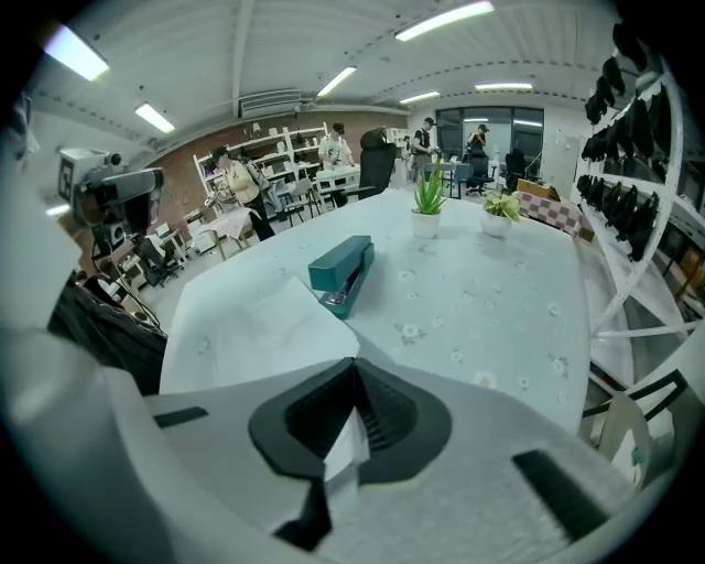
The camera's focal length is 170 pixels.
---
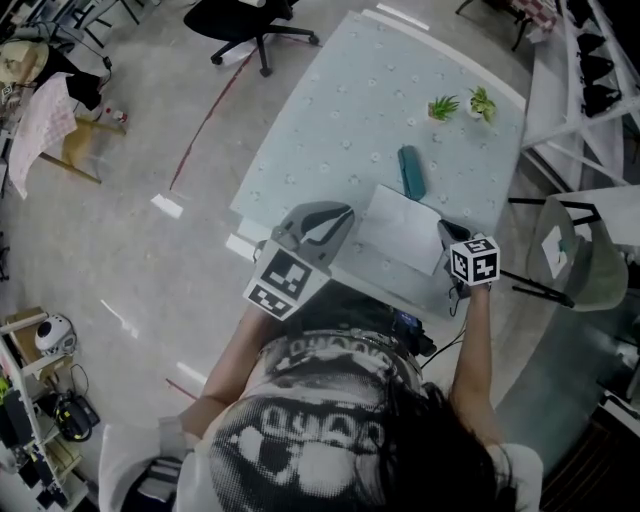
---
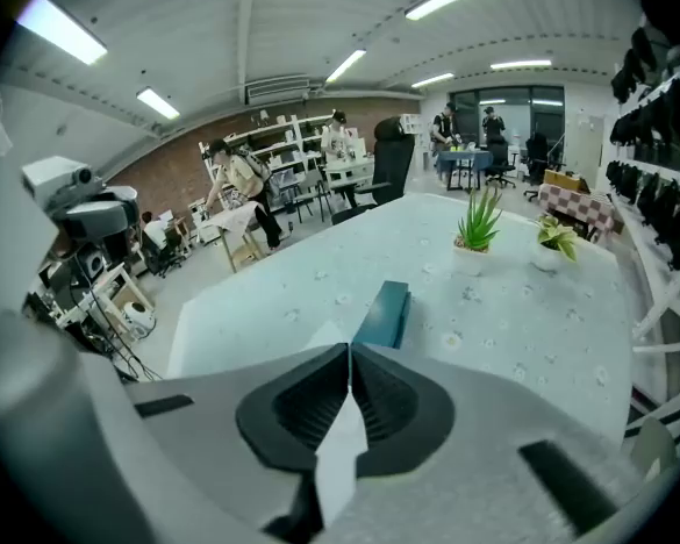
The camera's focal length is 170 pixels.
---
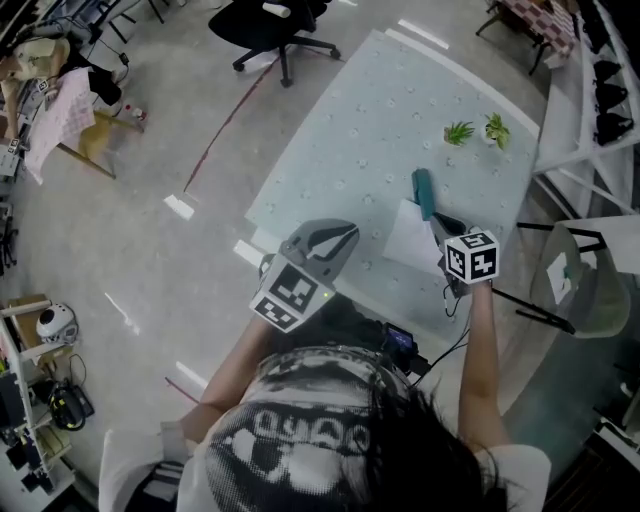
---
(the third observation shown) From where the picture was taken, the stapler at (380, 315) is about 16.0 centimeters away.
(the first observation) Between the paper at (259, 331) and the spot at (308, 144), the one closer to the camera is the paper at (259, 331).
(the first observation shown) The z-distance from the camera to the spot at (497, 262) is 20.5 centimeters.
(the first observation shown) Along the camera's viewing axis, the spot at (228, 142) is 256.3 centimeters out.
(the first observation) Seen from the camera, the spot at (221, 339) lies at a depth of 17.5 centimeters.
